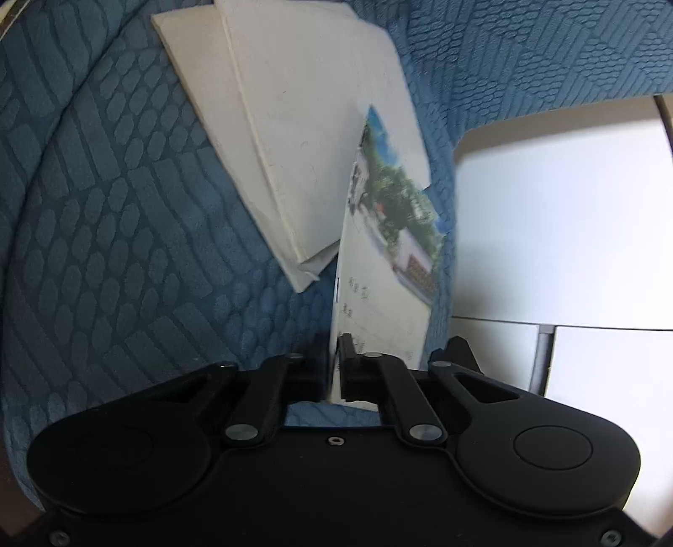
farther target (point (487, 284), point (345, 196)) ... point (487, 284)
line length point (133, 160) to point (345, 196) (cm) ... 12
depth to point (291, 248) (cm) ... 16
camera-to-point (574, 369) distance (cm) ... 29
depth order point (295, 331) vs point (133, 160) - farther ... point (295, 331)
